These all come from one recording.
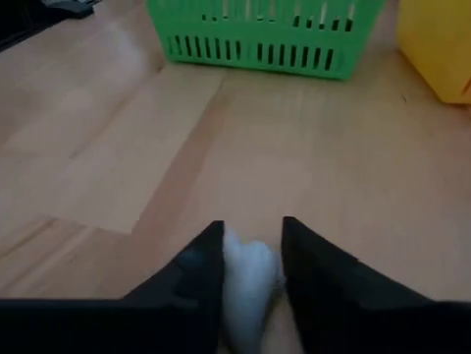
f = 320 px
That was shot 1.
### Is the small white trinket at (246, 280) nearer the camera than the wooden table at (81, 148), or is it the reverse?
The small white trinket.

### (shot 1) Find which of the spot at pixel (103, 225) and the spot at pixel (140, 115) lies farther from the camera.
The spot at pixel (140, 115), by depth.

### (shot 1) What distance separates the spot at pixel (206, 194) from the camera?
Roughly 12.6 centimetres.

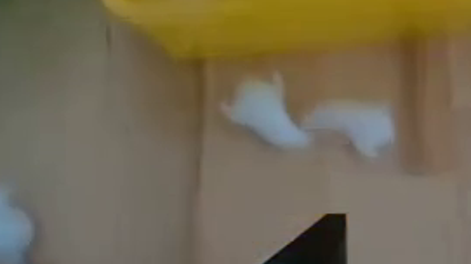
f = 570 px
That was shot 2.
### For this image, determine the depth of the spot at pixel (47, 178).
It's 18.9 centimetres away.

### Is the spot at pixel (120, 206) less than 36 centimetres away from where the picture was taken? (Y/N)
Y

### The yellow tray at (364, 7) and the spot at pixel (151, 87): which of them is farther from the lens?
The more distant is the spot at pixel (151, 87).

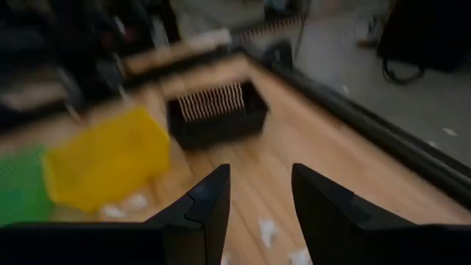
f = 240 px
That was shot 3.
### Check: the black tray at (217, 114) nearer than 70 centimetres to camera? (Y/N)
Y

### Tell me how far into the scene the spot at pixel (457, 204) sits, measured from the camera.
Somewhere near 27.5 centimetres.

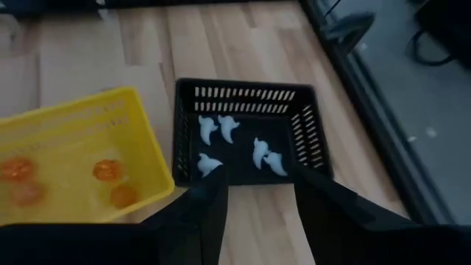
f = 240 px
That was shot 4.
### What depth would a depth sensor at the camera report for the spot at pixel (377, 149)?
It's roughly 31.7 centimetres from the lens.

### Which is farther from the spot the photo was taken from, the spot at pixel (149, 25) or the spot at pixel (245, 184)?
The spot at pixel (149, 25), I'd say.

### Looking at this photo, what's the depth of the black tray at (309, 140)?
Its depth is about 26.9 centimetres.

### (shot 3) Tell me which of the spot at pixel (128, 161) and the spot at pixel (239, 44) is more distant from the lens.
The spot at pixel (239, 44), it's more distant.

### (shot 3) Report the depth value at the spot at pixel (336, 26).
Approximately 262.1 centimetres.

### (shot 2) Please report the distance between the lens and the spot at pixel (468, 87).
It's roughly 20.8 centimetres from the lens.

